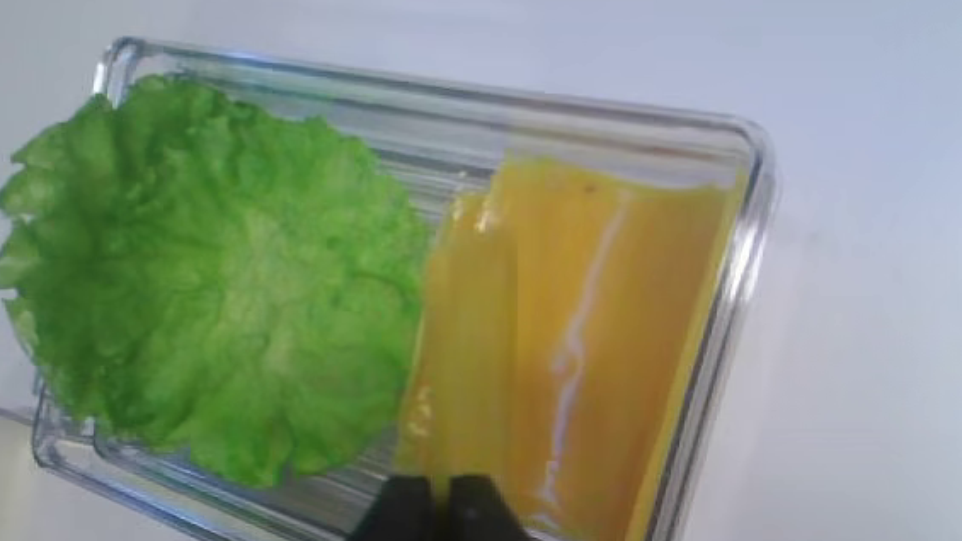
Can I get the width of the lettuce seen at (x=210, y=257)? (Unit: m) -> About 0.117 m across.
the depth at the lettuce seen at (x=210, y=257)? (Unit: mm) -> It's about 272 mm away.
